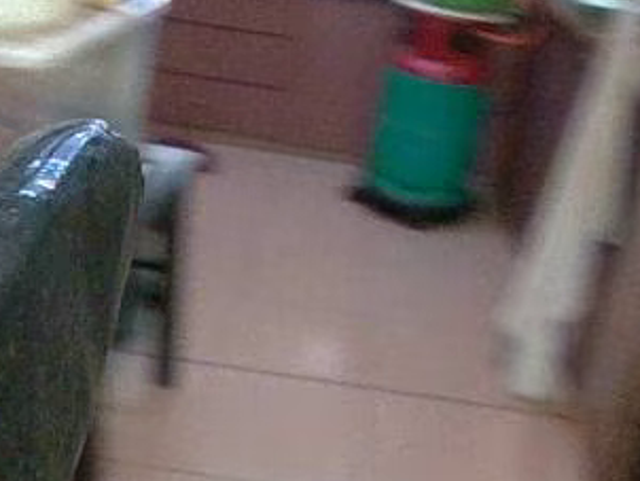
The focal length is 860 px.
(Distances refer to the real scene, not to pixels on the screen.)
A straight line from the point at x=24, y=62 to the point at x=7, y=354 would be 0.86 m long.
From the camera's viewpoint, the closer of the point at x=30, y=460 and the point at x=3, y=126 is the point at x=30, y=460.
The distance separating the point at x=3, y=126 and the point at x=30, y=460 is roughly 0.89 m.
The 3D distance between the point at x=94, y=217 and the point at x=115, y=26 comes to 0.97 m.
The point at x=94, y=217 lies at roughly 0.09 m from the camera.
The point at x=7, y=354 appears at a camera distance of 0.07 m.
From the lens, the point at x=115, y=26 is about 1.00 m away.
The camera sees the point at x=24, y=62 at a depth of 0.86 m.
